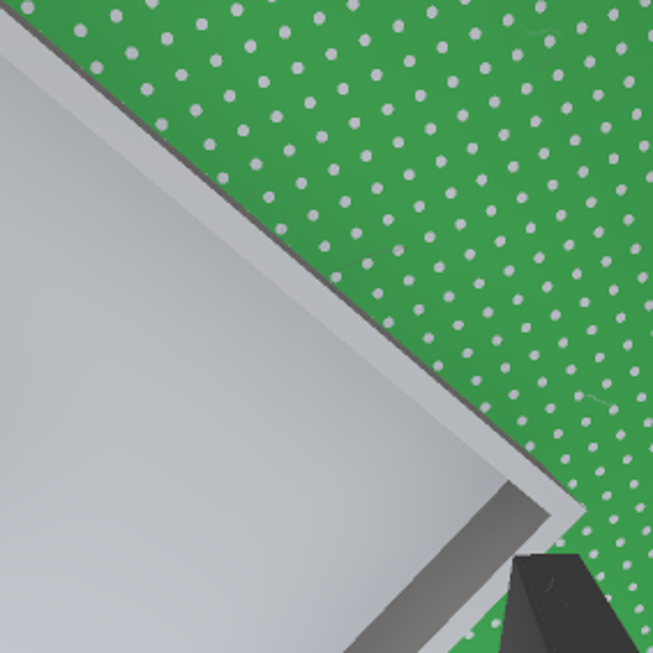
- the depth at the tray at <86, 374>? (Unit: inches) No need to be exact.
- 10in
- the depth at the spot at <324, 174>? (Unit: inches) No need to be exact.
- 10in
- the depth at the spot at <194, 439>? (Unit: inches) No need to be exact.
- 11in
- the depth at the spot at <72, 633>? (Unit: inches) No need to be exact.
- 11in
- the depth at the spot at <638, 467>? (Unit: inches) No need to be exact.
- 12in
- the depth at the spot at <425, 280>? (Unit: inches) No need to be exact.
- 11in
